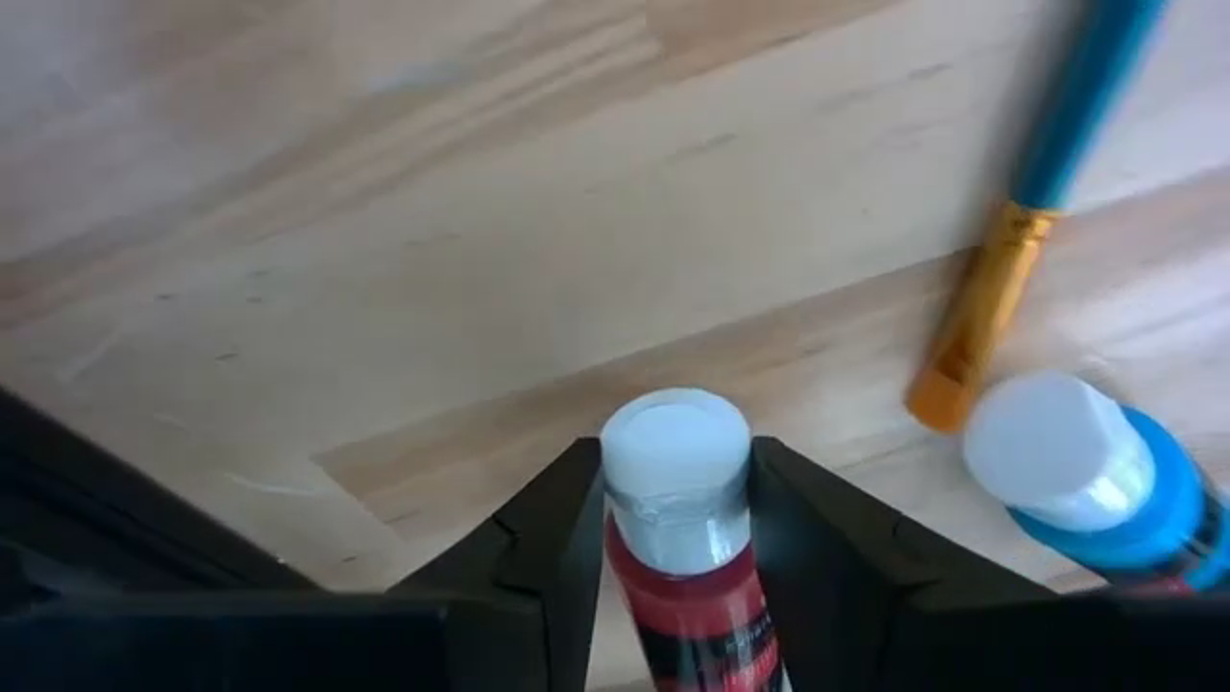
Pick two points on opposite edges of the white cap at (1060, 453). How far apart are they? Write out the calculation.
Physical size ≈ 2.7 cm
Edge pixels: (1031, 514), (1093, 388)
Size in pixels = √((1093 − 1031)² + (514 − 388)²) = 140 px
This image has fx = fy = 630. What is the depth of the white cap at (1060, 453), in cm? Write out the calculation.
Distance = focal length × physical size / size in pixels = 630 × 2.7 / 140 = 12.2 cm
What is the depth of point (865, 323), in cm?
11.3
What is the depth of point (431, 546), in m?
0.149
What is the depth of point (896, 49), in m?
0.078
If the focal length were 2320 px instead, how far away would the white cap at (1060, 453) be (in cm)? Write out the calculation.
Distance = focal length × physical size / size in pixels = 2320 × 2.7 / 140 = 44.7 cm
